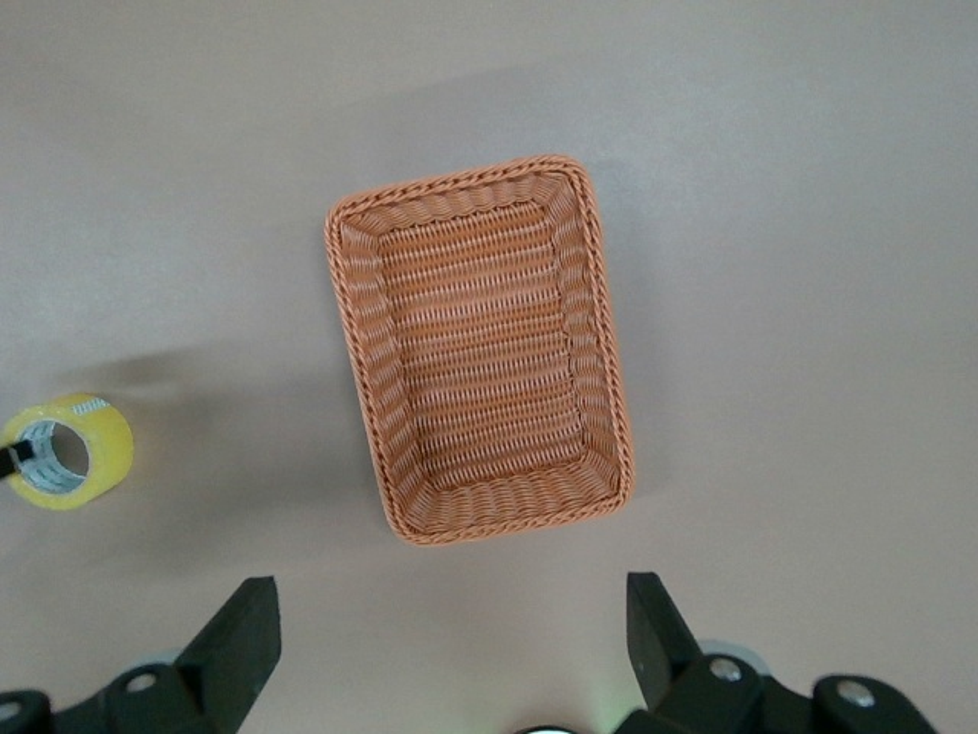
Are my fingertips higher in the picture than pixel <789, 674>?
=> Yes.
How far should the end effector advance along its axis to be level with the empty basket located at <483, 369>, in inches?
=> Roughly 17.6 in ahead of the tips.
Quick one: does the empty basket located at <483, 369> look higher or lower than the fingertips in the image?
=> The empty basket located at <483, 369> is higher in the image.
